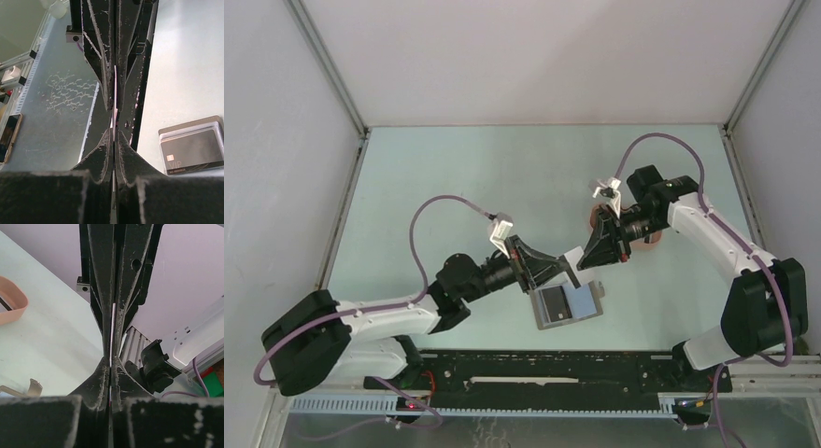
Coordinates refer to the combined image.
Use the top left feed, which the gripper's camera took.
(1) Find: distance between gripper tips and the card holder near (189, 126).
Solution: That's about 22 cm.
